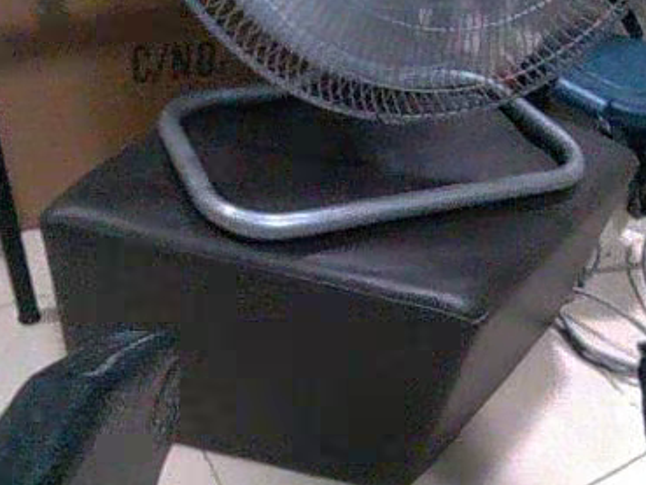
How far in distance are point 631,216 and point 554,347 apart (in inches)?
9.41

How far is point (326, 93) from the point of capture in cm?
61.4

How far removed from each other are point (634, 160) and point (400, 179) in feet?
1.08

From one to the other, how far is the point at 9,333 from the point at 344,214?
1.751 feet

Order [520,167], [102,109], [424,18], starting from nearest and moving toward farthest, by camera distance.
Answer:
[424,18]
[520,167]
[102,109]

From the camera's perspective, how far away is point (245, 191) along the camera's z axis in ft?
2.17

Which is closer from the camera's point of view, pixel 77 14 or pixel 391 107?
pixel 391 107

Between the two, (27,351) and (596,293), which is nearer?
(27,351)

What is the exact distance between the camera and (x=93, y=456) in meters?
0.07

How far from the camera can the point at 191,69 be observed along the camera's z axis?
0.98m

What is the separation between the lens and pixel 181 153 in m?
0.66

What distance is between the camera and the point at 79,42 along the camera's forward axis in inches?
35.42

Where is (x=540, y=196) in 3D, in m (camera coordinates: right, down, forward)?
(0.221, -0.046, 0.722)

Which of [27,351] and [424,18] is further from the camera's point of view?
[27,351]

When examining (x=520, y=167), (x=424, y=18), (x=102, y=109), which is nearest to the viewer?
(x=424, y=18)

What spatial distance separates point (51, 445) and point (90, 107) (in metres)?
0.96

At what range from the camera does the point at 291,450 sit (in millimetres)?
792

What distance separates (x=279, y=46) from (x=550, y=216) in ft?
1.04

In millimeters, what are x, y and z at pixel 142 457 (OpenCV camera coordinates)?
(-22, 26, 86)

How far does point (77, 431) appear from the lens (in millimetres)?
69

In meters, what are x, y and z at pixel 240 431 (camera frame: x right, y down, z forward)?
(-0.092, 0.212, 0.788)

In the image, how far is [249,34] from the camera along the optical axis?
582 mm

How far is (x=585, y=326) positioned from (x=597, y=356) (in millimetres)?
63
